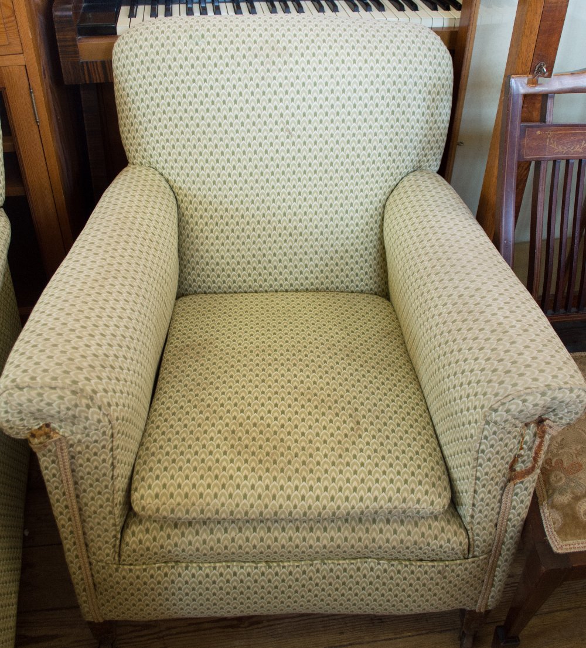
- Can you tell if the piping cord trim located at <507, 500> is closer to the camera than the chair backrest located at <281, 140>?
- Yes.
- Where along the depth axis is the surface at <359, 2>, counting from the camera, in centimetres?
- Around 217.3 centimetres.
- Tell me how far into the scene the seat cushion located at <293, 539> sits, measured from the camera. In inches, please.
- Around 59.7 inches.
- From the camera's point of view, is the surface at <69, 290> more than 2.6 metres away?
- No.
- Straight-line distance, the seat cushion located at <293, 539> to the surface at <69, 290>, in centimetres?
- Around 52.5 centimetres.
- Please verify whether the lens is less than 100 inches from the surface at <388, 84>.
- Yes.
